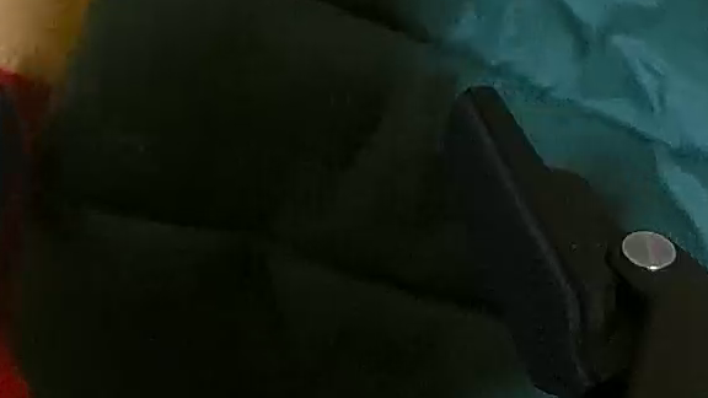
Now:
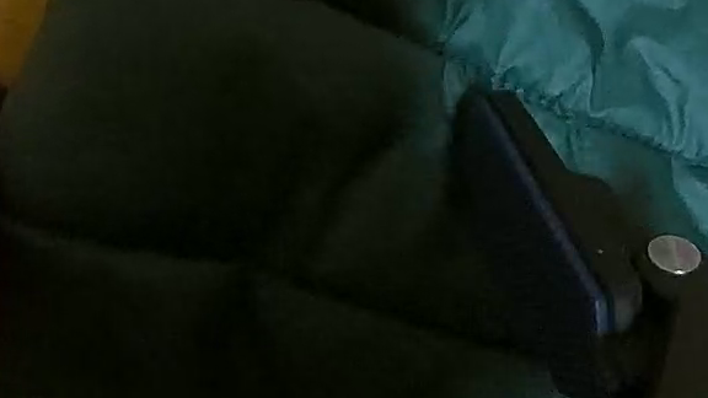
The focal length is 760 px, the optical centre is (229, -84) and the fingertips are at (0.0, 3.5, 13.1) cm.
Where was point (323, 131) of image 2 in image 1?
[328, 119]
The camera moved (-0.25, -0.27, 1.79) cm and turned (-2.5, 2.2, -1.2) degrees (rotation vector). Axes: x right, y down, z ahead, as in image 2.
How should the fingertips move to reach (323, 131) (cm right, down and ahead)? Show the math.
In image 1: (328, 119)
Lens distortion: small
With the camera's turn undone = (328, 119) rotated by (2.5, -2.2, 1.2) degrees = (294, 85)
Disparity in y = 85 - 131 = -46 px
Pixels from centre = 85 - (-84) = 169 px
Depth = (focal length × move down - pixels from centre × move ahead) / disparity = (760 × (-0.27) - 169 × 1.79) / (-46) = (-205.2 - 302.51) / (-46) = -507.71 / (-46) = 11.0 cm
Right of the camera = (x - centre x) × depth / focal length = (323 - 229) × 11.0 / 760 = 1.4 cm
Down from the camera = (y - centre y) × depth / focal length = (131 - (-84)) × 11.0 / 760 = 3.1 cm
Offset = (right, down, depth) - fingertips = (1.4, 3.1, 11.0) - (0.0, 3.5, 13.1) = (1.4, -0.4, -2.1) cm
Between the fingers? yes
